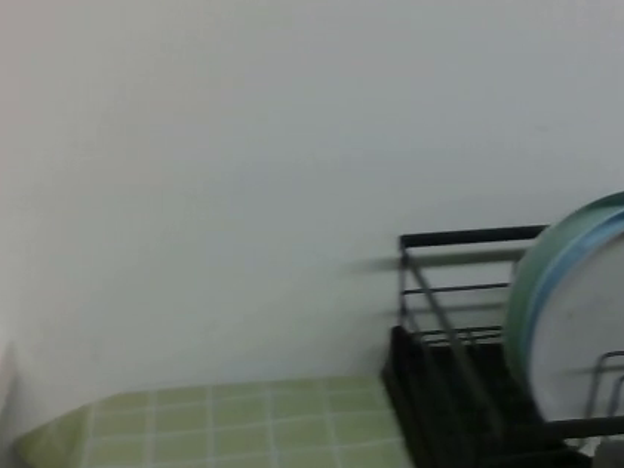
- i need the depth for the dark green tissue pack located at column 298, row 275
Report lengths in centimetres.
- Can't see any dark green tissue pack
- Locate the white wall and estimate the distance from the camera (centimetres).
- column 214, row 134, 73.8cm
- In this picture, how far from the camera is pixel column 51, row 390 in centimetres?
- 81.7cm
